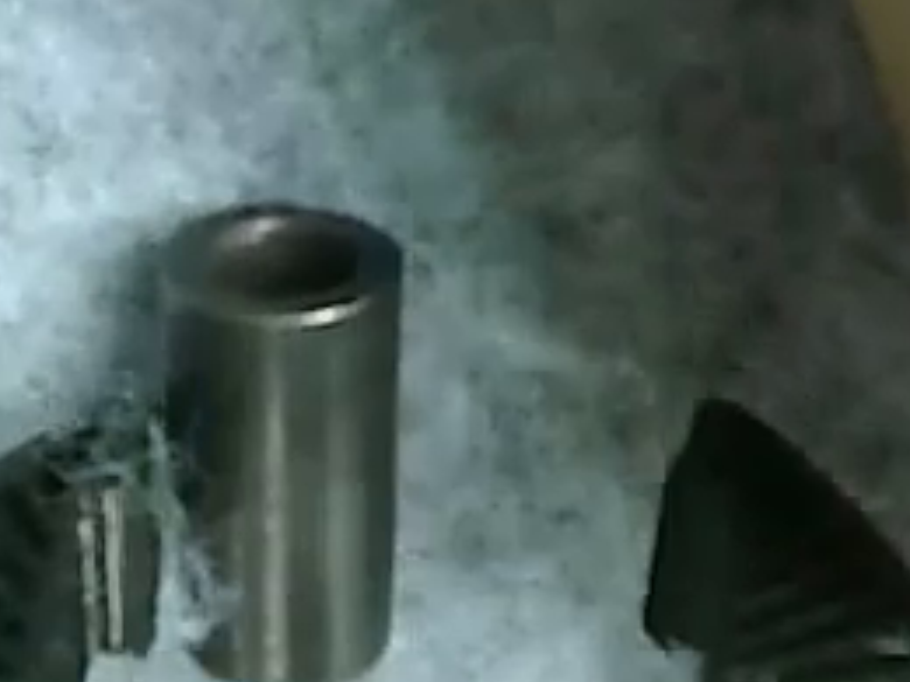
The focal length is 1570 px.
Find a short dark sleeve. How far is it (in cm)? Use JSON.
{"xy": [278, 491], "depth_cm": 11.0}
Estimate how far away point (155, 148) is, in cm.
11.8
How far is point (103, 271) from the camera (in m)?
0.122
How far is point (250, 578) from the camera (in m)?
0.113
